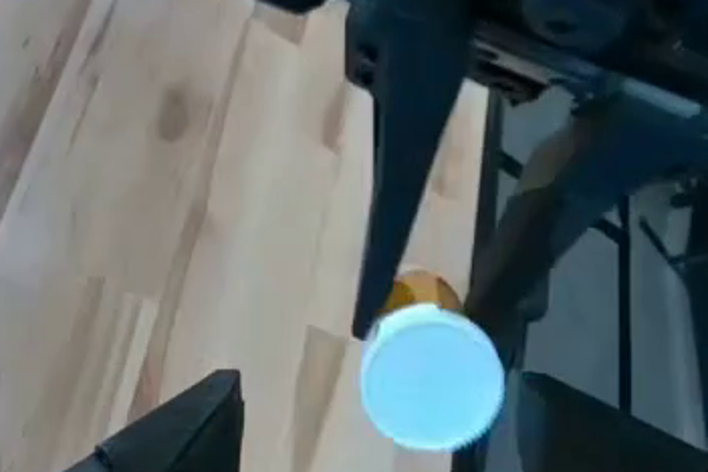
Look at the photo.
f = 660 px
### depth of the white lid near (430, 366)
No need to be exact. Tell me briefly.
The distance between the lens and the white lid near (430, 366) is 13 cm.

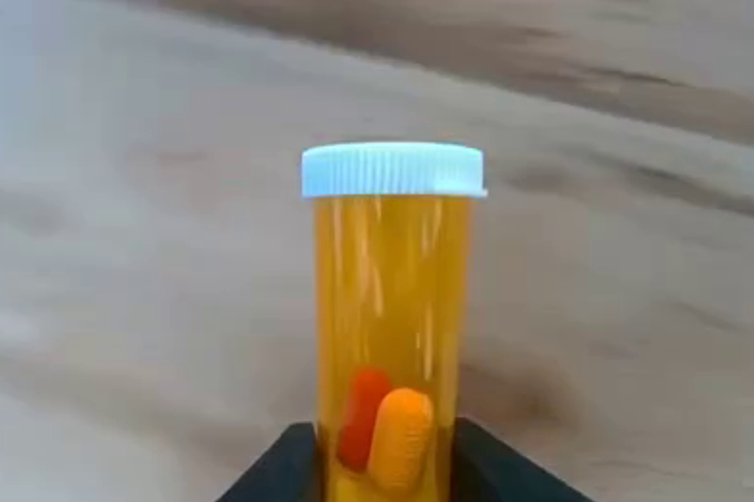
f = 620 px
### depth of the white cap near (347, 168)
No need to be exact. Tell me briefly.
The distance between the lens and the white cap near (347, 168) is 9 cm.

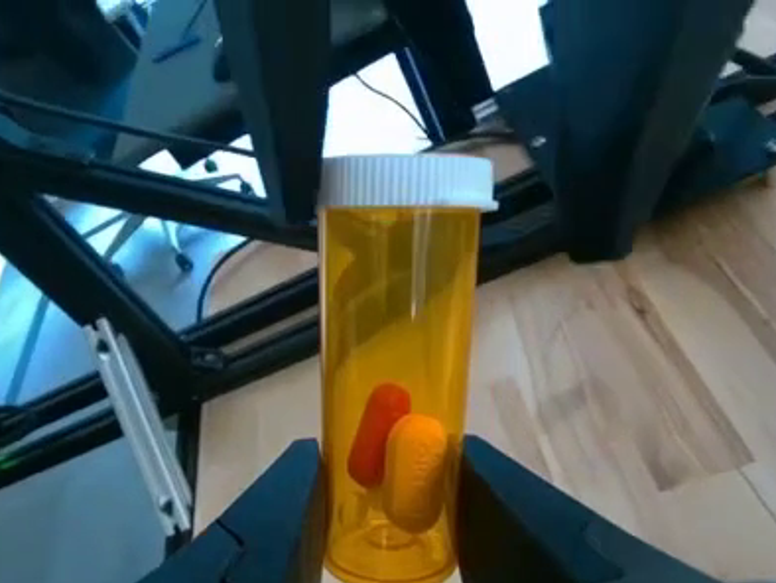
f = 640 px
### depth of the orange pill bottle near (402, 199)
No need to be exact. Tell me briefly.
The distance between the lens and the orange pill bottle near (402, 199) is 9 cm.

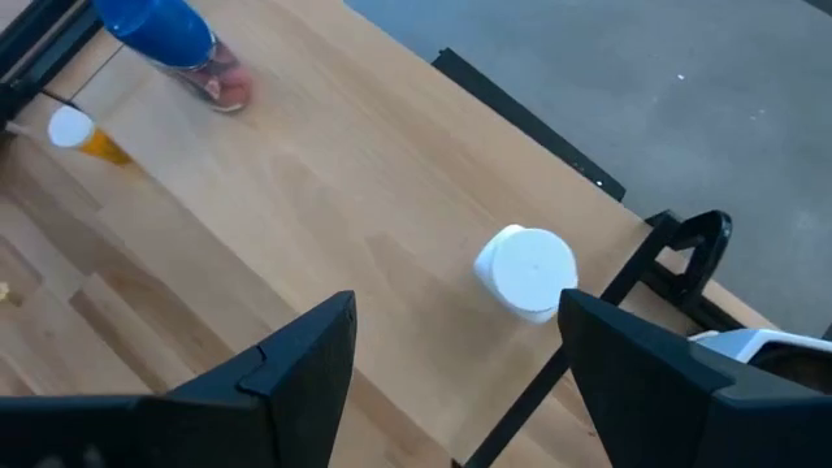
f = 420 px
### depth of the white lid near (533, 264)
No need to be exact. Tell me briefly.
The distance between the lens and the white lid near (533, 264) is 19 cm.

